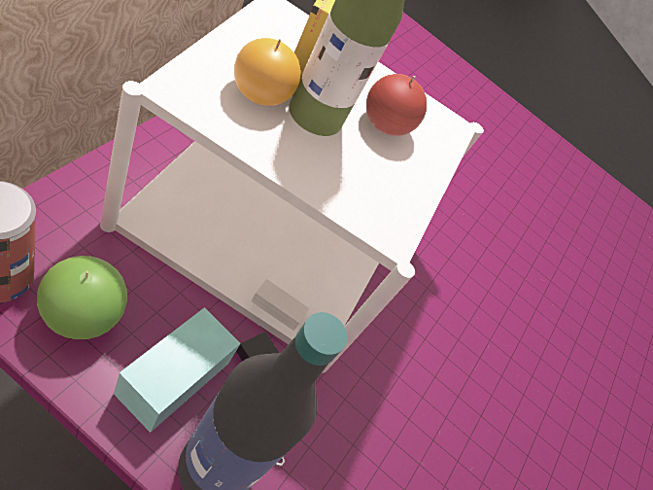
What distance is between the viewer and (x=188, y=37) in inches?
55.49

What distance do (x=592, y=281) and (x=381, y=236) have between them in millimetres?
585

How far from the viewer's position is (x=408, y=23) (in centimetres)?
125.9

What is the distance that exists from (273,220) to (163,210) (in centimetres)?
14.1

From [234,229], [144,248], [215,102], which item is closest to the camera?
[215,102]

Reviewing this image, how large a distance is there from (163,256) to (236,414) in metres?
0.315

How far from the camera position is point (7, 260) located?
57.6 centimetres

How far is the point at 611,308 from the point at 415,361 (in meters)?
0.407

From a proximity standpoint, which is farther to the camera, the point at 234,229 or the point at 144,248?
the point at 234,229

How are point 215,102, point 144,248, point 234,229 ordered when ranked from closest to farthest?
1. point 215,102
2. point 144,248
3. point 234,229

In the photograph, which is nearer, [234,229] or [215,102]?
[215,102]

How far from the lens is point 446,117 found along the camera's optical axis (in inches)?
28.80

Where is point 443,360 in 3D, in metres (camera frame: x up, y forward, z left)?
(-0.151, 0.805, -0.153)

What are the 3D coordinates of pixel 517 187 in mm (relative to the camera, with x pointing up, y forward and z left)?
(102, 1082, -337)

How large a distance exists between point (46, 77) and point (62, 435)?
680 mm

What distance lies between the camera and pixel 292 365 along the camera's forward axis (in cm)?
41.1

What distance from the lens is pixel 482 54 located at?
270.0 cm

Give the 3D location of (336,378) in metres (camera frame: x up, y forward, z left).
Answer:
(-0.158, 0.730, -0.012)

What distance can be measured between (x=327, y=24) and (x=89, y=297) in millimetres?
338

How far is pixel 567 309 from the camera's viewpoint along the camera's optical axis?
0.951 metres

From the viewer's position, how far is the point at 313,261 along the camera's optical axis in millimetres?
800

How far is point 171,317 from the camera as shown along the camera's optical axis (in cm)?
69.6
